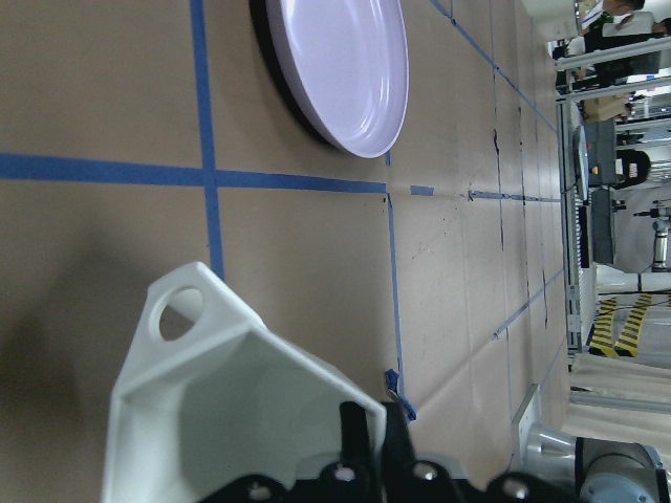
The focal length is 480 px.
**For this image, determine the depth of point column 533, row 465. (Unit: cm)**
96.2 cm

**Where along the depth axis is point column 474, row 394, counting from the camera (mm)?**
719 mm

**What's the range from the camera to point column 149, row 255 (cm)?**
23.6 cm

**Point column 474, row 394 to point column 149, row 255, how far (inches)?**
23.7 in

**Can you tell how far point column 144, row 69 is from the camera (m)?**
0.236 m

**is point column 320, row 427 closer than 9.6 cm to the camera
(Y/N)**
N

